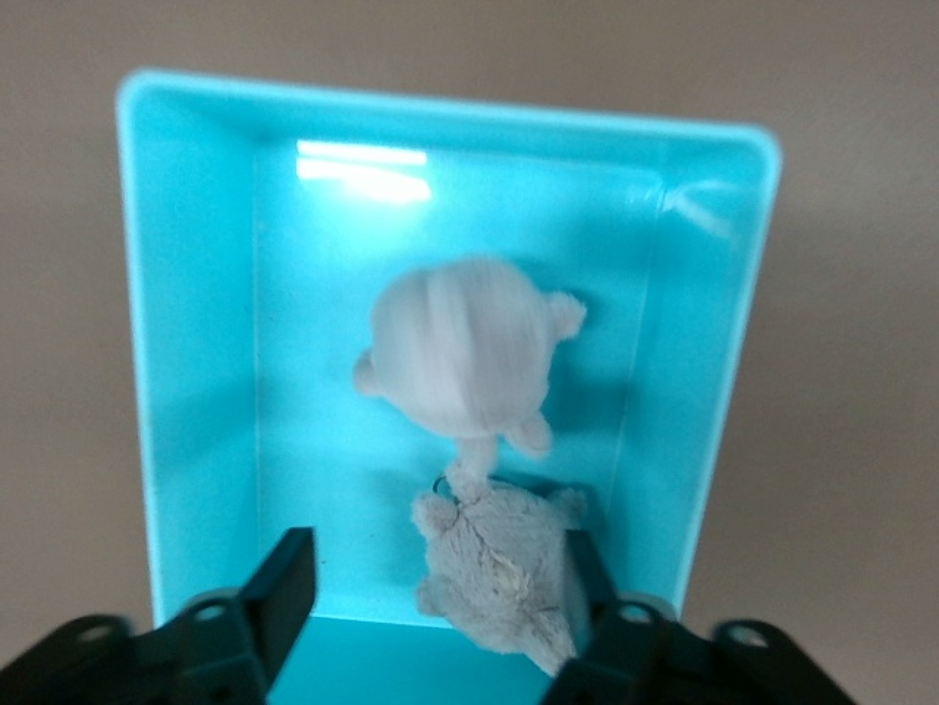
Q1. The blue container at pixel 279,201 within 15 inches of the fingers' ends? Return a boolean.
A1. true

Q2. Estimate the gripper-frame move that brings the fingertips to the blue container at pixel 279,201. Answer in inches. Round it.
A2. left: 4 inches, up: 5 inches and forward: 6 inches

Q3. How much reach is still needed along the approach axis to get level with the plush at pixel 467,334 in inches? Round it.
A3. 3 inches

